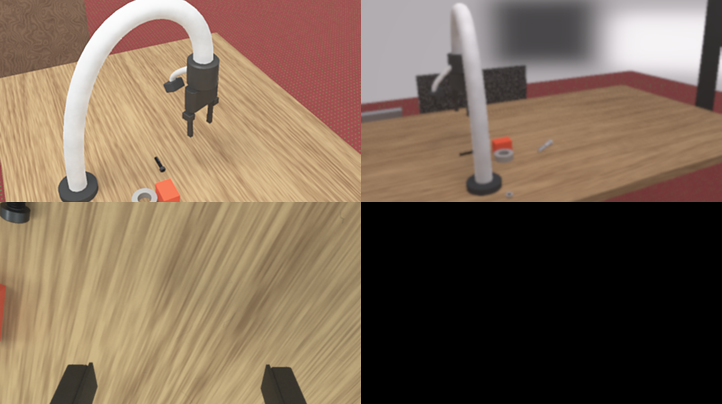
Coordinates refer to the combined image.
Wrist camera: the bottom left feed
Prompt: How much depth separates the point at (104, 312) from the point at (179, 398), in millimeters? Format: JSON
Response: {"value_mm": 53}

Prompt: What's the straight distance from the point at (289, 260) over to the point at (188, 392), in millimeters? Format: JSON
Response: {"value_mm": 146}

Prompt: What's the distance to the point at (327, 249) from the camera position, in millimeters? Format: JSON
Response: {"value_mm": 190}

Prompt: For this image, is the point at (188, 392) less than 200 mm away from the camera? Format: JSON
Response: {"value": false}

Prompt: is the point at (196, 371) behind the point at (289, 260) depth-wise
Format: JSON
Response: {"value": true}

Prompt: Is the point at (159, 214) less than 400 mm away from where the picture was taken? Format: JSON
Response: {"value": true}

